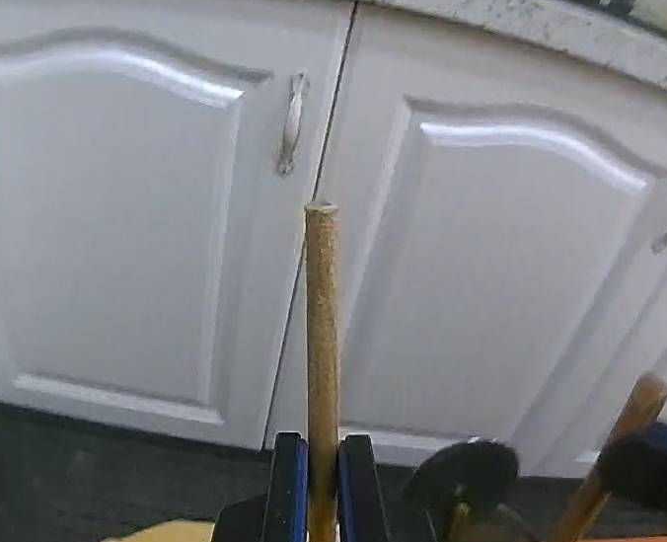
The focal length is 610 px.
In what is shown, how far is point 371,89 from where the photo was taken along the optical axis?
556mm

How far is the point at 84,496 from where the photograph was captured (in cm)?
80.4

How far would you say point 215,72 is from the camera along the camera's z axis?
545 mm

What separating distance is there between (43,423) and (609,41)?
934 millimetres

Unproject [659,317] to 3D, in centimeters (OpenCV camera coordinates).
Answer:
(43.2, 5.5, 72.3)

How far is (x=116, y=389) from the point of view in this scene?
2.692 feet

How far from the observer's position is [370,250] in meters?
0.67

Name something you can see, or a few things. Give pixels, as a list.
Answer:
- stick [323, 356]

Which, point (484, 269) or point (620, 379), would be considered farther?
point (620, 379)

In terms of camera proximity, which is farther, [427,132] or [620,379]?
[620,379]

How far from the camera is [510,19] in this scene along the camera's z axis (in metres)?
0.49

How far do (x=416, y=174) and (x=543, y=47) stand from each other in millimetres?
181

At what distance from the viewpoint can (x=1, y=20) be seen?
496mm

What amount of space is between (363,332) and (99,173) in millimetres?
363

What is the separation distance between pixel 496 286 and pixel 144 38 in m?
0.47

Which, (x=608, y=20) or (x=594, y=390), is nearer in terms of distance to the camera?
(x=608, y=20)

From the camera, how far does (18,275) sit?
2.275 feet

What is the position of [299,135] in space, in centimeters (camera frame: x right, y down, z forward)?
(-3.3, -13.2, 58.3)
